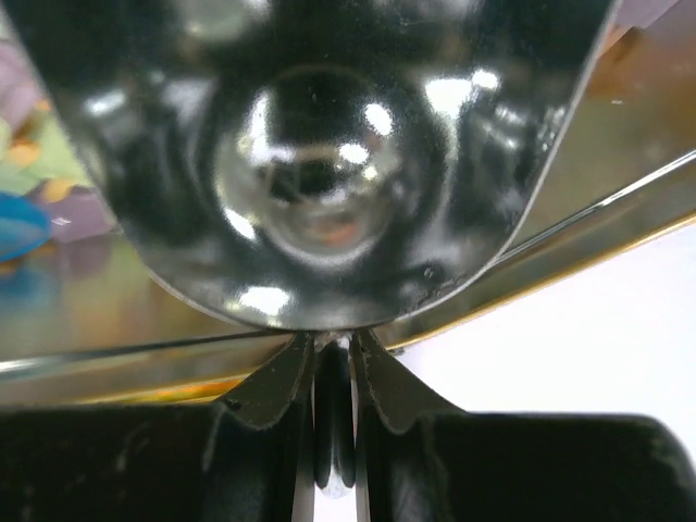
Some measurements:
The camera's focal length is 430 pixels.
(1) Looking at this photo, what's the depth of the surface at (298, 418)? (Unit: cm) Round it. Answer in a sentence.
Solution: The surface at (298, 418) is at a depth of 7 cm.
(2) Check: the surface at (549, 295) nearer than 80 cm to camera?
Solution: Yep.
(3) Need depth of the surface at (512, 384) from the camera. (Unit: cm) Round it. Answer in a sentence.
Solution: The range from the camera to the surface at (512, 384) is 52 cm.
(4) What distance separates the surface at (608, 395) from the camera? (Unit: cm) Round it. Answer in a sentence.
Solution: Relative to the camera, the surface at (608, 395) sits at a depth of 42 cm.
